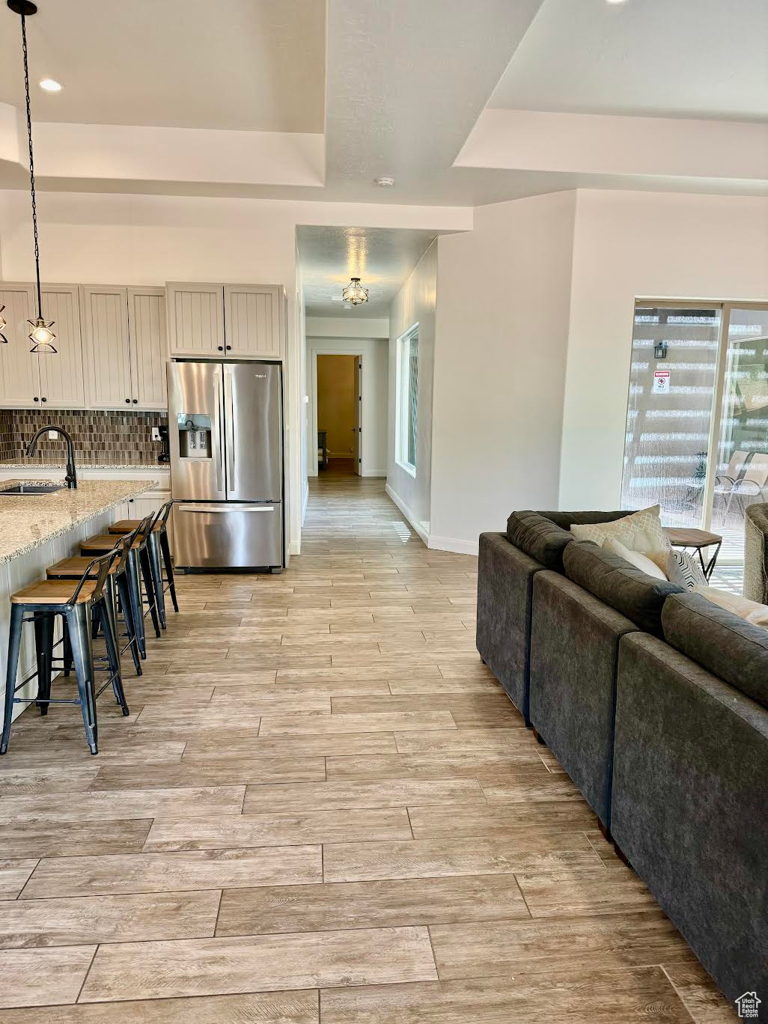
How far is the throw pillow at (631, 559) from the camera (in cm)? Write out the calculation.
Opposite edges: (606, 542), (666, 578)
Real span ≈ 29.8 cm
Span in the image = √((666 - 606)² + (578 - 542)²) = 70 px
Focal length ≈ 660 px
Distance = focal length · real span / span in the image = 660 · 29.8 / 70 = 281.0 cm
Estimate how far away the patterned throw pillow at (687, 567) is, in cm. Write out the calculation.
Opposite edges: (686, 552), (686, 591)
Real span ≈ 16.1 cm
Span in the image = 591 - 552 = 39 px
Distance = focal length · real span / span in the image = 660 · 16.1 / 39 = 272.5 cm
